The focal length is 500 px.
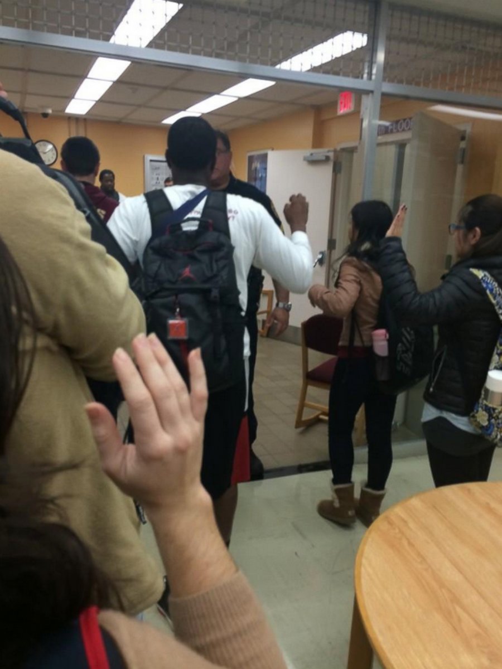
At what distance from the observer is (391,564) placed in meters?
1.06

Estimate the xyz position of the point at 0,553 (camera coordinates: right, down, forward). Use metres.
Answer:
(-0.18, 0.16, 0.37)

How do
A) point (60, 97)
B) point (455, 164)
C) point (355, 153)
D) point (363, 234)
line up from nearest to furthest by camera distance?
point (363, 234), point (455, 164), point (355, 153), point (60, 97)

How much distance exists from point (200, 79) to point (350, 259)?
4233 mm

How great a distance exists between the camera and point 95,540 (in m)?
0.73

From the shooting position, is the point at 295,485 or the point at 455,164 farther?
the point at 455,164

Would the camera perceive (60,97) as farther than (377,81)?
Yes

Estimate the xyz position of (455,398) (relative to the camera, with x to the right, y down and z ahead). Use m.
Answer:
(0.69, 0.22, 1.67)

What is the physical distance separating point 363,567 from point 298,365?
3626 mm

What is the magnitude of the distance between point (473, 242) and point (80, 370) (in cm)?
140

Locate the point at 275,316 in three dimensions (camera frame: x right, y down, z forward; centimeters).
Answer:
(11, -8, 212)

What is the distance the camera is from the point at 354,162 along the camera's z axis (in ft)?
15.5

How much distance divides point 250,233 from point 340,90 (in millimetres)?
1280

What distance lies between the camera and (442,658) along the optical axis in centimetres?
85

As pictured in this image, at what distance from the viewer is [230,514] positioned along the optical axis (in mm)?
1783

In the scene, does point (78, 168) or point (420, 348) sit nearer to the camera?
point (420, 348)

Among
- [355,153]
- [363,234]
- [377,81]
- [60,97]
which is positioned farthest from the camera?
[60,97]

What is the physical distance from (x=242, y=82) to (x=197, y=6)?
11.7ft

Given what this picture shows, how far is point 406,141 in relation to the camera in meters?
2.85

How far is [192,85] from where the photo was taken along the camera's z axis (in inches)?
221

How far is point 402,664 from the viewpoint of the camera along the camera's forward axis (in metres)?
0.83

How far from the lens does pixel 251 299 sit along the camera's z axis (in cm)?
232

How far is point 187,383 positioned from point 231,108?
6562mm
